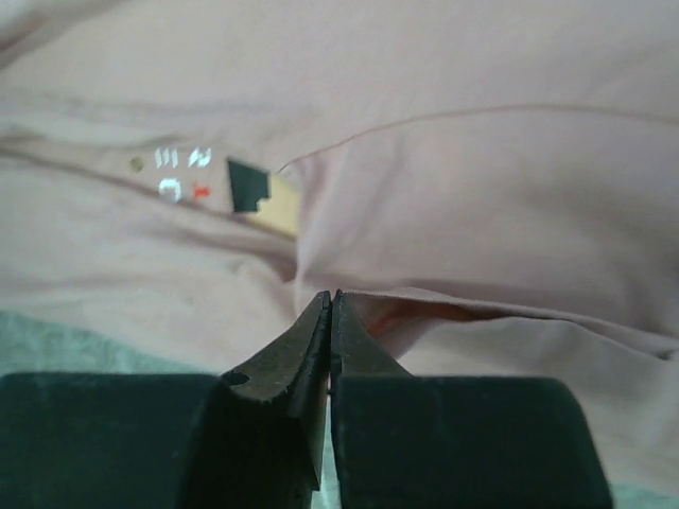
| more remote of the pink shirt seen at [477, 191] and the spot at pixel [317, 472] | the pink shirt seen at [477, 191] |
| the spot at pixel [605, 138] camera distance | 15.8cm |
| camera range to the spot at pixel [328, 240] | 17.9cm |
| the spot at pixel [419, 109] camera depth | 17.2cm |
